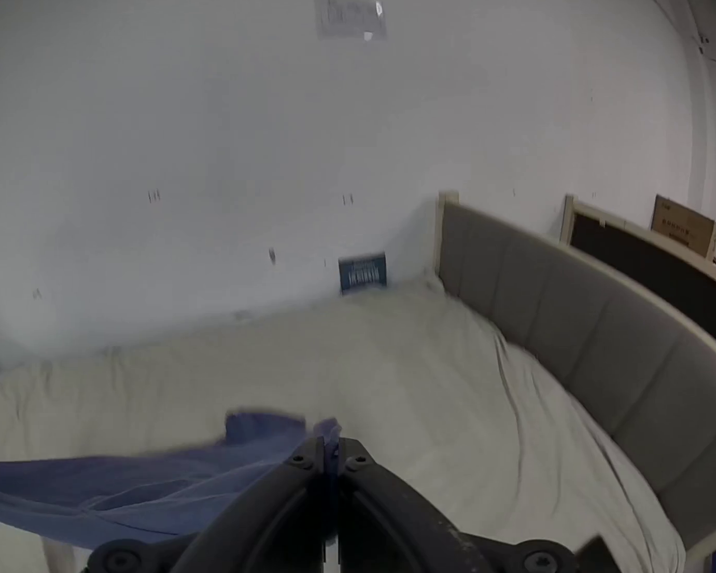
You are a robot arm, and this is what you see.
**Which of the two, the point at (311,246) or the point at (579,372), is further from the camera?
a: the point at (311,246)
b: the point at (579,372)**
a: the point at (311,246)

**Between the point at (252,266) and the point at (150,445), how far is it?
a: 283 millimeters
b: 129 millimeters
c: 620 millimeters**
c: 620 millimeters

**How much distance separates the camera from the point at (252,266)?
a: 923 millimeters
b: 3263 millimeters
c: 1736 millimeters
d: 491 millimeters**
a: 923 millimeters

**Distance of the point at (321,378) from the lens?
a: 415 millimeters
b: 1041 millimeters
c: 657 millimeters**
c: 657 millimeters

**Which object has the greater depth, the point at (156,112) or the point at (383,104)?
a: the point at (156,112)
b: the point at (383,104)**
b: the point at (383,104)

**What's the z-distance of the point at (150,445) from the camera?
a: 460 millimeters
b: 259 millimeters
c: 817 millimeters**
a: 460 millimeters

